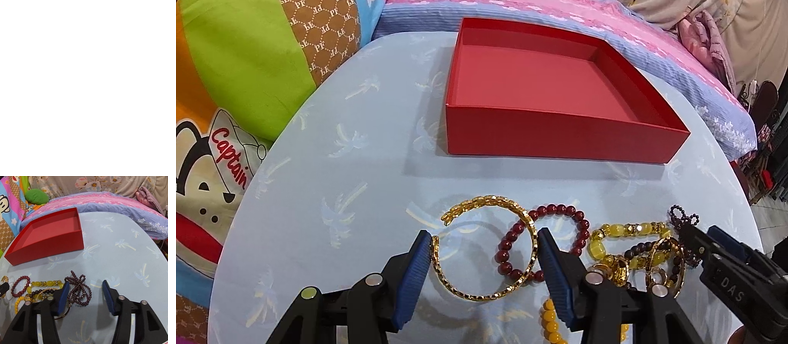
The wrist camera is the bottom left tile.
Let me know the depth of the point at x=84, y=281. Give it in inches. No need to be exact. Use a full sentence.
The point at x=84, y=281 is at a depth of 5 inches.
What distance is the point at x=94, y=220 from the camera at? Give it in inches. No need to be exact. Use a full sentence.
The point at x=94, y=220 appears at a camera distance of 11 inches.
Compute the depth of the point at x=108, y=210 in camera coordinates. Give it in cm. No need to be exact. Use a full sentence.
Along the camera's viewing axis, the point at x=108, y=210 is 37 centimeters out.
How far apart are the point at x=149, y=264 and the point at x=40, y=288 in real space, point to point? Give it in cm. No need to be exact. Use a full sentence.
Between the point at x=149, y=264 and the point at x=40, y=288, the distance is 24 centimeters.
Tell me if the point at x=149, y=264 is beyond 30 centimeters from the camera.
No.
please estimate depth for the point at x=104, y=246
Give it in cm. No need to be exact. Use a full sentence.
The camera is separated from the point at x=104, y=246 by 18 centimeters.
